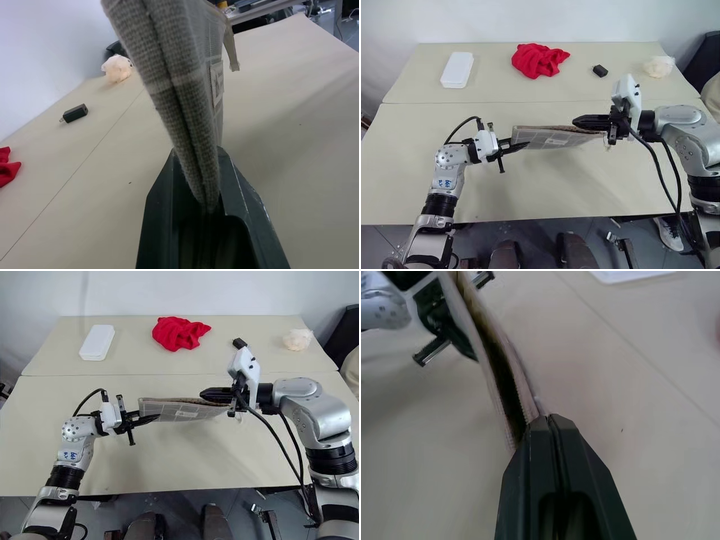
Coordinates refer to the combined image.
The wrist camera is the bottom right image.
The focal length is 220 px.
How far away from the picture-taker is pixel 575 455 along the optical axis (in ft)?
0.216

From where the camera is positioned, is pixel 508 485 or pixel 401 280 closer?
pixel 508 485

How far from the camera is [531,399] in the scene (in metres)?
0.096

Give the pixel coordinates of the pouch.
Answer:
[501, 366]

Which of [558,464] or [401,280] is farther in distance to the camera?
[401,280]

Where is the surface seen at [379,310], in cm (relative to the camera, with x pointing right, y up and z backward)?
(-18.5, 11.1, -25.6)

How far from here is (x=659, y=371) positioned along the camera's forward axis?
317 millimetres

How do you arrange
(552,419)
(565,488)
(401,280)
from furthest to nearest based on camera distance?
(401,280) > (552,419) > (565,488)

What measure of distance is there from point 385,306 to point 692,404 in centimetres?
39.3

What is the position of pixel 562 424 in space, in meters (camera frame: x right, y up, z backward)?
(0.009, -0.007, -0.079)

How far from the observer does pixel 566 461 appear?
6.3 cm

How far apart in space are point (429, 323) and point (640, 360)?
0.285m

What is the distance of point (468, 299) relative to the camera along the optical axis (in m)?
0.122

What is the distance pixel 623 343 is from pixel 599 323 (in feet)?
0.197

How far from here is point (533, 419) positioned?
9.0 centimetres

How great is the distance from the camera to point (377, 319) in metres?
0.265

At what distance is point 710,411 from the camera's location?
273mm
